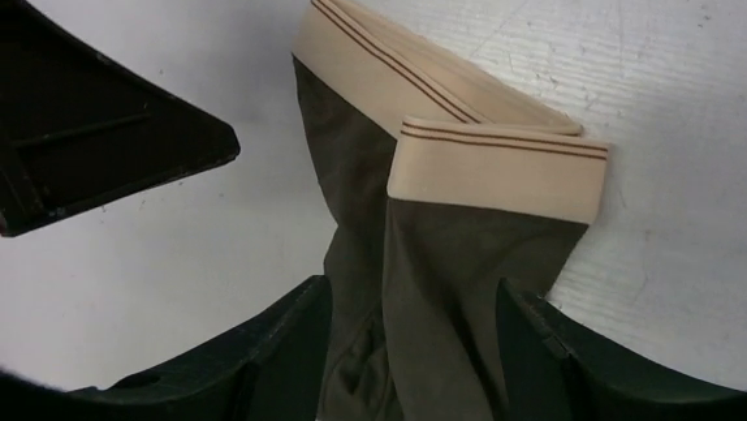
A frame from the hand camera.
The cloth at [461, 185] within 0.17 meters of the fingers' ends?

Yes

